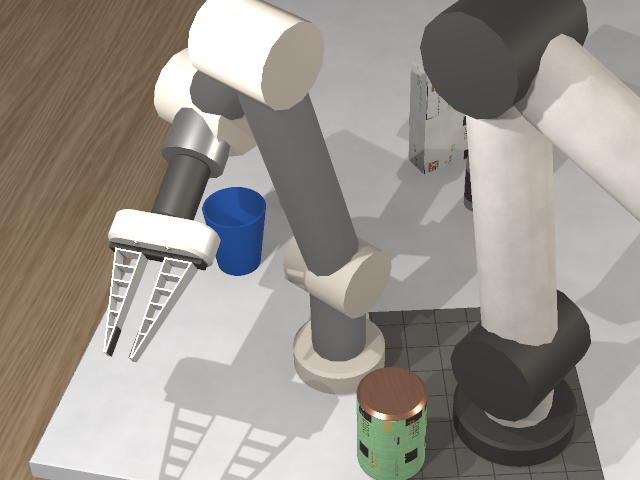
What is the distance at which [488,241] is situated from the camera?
1213mm

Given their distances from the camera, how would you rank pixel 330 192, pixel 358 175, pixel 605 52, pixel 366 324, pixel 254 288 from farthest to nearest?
1. pixel 605 52
2. pixel 358 175
3. pixel 254 288
4. pixel 366 324
5. pixel 330 192

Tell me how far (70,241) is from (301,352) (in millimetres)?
1600

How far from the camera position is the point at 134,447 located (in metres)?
1.394

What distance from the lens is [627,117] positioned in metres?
1.069

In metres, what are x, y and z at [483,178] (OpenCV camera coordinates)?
(0.153, -0.058, 1.170)

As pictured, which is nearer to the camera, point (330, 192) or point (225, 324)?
point (330, 192)

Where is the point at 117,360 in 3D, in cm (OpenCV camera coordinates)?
(-24.2, 14.4, 149.4)

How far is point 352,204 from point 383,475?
1.548ft

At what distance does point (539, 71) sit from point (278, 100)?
226mm

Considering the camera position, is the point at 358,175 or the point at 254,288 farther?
the point at 358,175

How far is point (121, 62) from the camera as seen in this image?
350.3 centimetres

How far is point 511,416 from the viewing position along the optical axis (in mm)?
1309

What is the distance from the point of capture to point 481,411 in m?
1.374

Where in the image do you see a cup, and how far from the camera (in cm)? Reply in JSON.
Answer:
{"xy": [237, 240], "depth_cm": 154.8}

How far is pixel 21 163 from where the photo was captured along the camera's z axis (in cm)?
316.9

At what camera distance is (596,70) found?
1.080 metres

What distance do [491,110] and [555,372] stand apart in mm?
335
